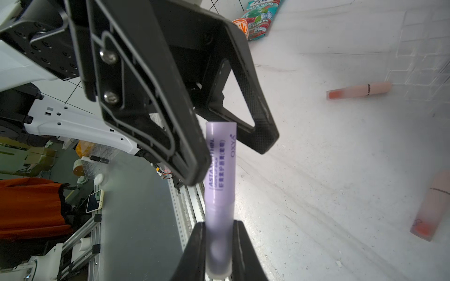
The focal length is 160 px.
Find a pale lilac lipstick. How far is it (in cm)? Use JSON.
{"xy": [220, 170], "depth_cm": 7.6}
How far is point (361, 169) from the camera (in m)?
0.269
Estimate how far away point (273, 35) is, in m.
0.474
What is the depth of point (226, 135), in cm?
7.6
